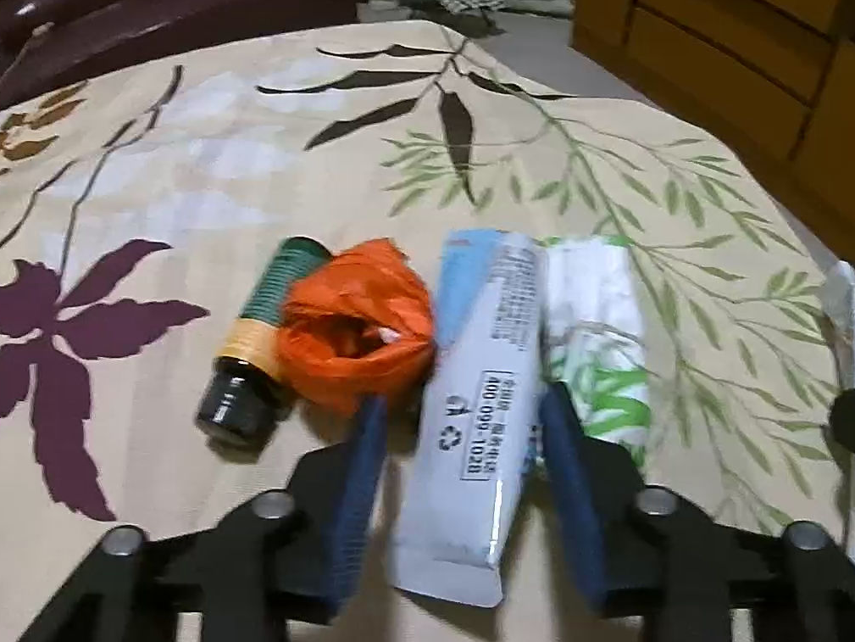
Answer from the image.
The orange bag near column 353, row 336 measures 4.4 cm across.
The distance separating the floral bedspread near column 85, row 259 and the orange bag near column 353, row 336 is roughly 14.7 cm.
